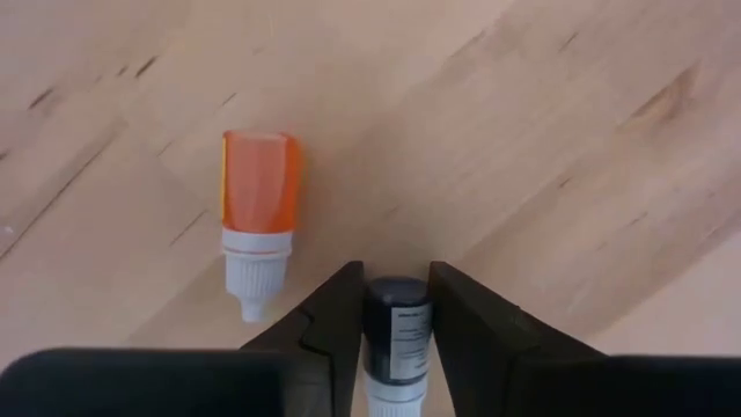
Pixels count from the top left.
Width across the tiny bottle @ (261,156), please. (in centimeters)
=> 1.6
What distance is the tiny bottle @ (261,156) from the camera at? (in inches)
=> 3.1
